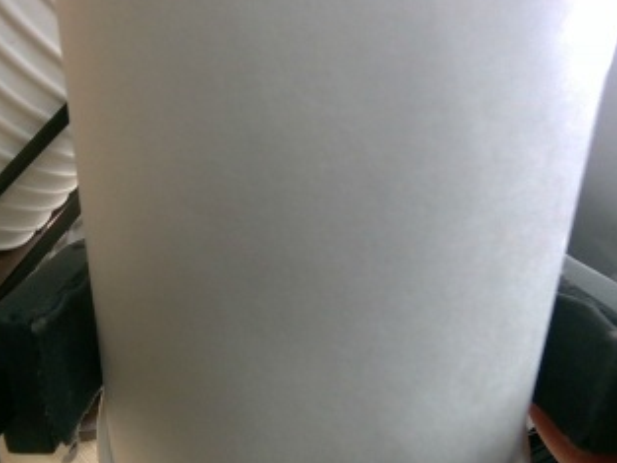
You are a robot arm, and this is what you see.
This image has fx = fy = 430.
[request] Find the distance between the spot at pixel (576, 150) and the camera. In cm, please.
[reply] about 5.4 cm
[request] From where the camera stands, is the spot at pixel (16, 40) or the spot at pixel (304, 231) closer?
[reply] the spot at pixel (304, 231)
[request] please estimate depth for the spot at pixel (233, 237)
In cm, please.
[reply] about 4.7 cm
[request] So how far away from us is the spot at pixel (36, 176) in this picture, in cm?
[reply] about 18.4 cm
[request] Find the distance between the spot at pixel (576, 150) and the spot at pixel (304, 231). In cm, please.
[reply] about 3.4 cm
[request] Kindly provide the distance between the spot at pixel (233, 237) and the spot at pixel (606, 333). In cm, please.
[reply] about 5.6 cm
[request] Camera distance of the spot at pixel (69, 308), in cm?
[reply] about 6.3 cm
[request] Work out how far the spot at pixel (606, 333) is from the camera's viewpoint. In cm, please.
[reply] about 6.5 cm
